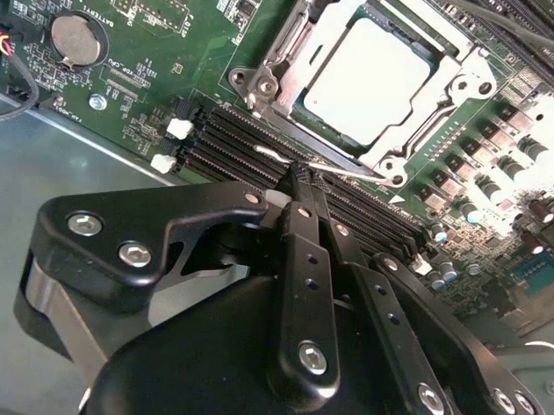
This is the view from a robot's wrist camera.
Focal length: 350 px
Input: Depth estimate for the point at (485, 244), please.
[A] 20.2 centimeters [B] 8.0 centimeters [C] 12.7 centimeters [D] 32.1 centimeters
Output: [A] 20.2 centimeters
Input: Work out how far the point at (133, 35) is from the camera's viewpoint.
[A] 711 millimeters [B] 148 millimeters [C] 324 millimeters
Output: [B] 148 millimeters
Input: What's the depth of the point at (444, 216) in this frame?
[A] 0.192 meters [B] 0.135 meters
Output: [A] 0.192 meters
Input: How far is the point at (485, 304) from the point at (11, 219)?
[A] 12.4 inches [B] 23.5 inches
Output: [A] 12.4 inches
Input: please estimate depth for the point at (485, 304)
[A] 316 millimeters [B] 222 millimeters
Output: [B] 222 millimeters
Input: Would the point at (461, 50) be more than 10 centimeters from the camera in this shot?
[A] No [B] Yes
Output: [B] Yes
